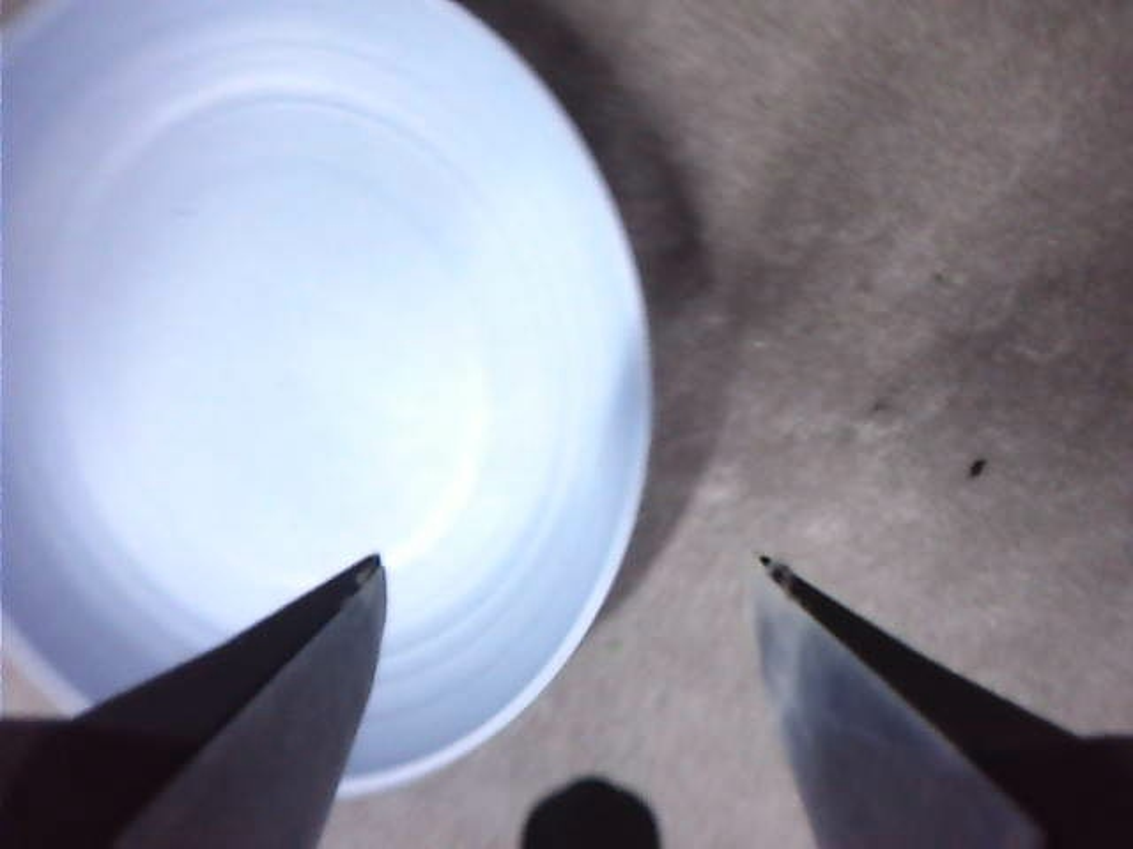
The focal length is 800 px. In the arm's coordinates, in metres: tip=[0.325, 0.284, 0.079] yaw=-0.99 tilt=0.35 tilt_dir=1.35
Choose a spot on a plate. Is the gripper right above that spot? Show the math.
Plate: at (324, 317)
Going straight down, the gripper lands at: (619, 527)
Gap right in the picture ≈ -0.081 m
Gap up in the picture ≈ 0.042 m
Picture right, in the arm's axes = (cos(yaw), sin(yaw)) = (cos(-0.99), sin(-0.99)) = (0.549, -0.836)
Picture up, in the arm's axes = (-sin(yaw), cos(yaw)) = (0.836, 0.549)
Move = gap right * picture right + gap up * picture up = -0.081 * (0.549, -0.836) + 0.042 * (0.836, 0.549) = (-0.009, 0.091) m
Goal = tip + move = (0.325, 0.284) + (-0.009, 0.091) = (0.316, 0.375) m
Distance to move = sqrt((-0.009)^2 + 0.091^2) = 0.091 m
Lined up (within 0.02 m)? 0.091 >= 0.02, so no
